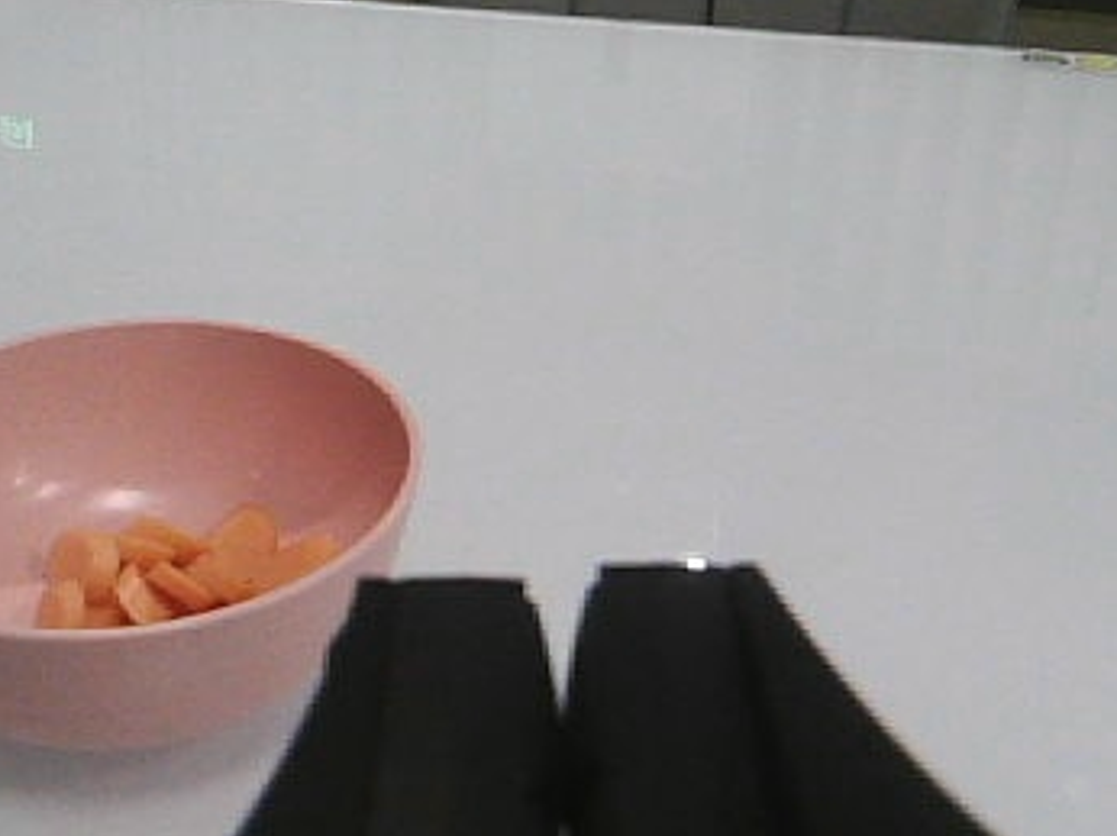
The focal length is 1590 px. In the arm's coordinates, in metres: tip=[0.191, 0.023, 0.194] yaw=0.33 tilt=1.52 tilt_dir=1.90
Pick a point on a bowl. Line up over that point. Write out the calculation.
Bowl: pixel (117, 521)
Going straight down, the gripper lands at: (564, 692)
Offset right in the image ≈ -0.112 m
Offset up in the image ≈ 0.260 m
Image right, in the arm's axes = (cos(yaw), sin(yaw)) = (cos(0.33), sin(0.33)) = (0.946, 0.324)
Image up, in the arm's axes = (-sin(yaw), cos(yaw)) = (-0.324, 0.946)
Move = offset right * image right + offset up * image up = -0.112 * (0.946, 0.324) + 0.260 * (-0.324, 0.946) = (-0.190, 0.210) m
New position = tip + move = (0.191, 0.023) + (-0.190, 0.210) = (0.001, 0.233) m
Length of the move = sqrt((-0.190)^2 + 0.210^2) = 0.283 m
Lined up before moving (within 0.02 m)? 0.283 >= 0.02, so no
